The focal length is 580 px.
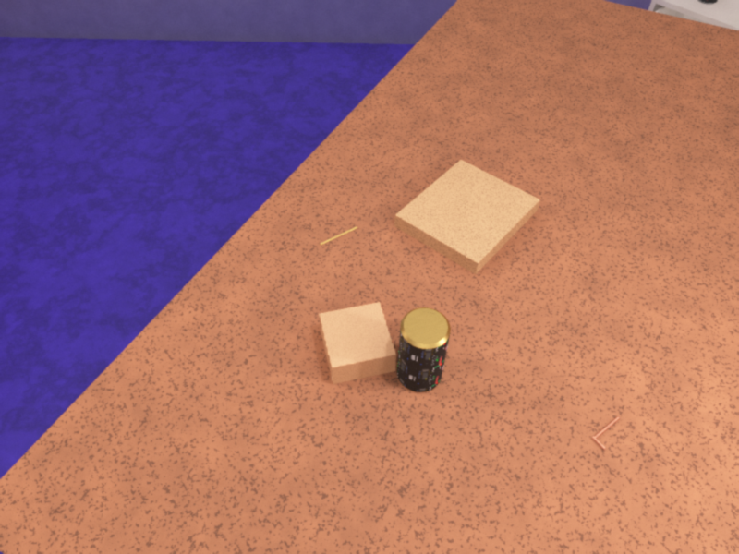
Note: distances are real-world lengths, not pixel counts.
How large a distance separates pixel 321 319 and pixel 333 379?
0.300ft

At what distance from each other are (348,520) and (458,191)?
0.605 meters

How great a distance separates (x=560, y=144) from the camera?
47.69 inches

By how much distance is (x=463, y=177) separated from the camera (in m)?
1.097

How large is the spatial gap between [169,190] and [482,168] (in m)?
1.490

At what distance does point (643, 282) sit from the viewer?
0.975 metres

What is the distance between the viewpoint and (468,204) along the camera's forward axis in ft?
3.446

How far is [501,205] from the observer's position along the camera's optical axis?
41.31 inches

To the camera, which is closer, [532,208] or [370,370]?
[370,370]

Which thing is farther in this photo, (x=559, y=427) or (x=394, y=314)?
(x=394, y=314)

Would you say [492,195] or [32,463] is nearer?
[32,463]

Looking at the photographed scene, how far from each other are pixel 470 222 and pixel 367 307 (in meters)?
0.269

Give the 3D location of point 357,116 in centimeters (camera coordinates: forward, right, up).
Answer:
(126.9, -2.5, 34.8)

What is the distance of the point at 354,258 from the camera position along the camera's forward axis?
100.5cm

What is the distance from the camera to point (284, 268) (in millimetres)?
989

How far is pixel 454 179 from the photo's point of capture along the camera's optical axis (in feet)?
3.588

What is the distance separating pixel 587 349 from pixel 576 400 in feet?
0.305

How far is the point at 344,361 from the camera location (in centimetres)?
81.8

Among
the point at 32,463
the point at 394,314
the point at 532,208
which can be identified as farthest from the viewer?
the point at 532,208

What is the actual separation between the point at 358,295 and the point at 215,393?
0.271 metres

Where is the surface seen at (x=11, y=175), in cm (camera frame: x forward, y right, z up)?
(231.1, -141.4, 40.0)

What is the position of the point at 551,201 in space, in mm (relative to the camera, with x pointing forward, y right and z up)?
(1099, 343, 142)

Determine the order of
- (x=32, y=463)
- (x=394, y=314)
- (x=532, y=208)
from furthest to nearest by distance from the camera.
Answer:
(x=532, y=208)
(x=394, y=314)
(x=32, y=463)
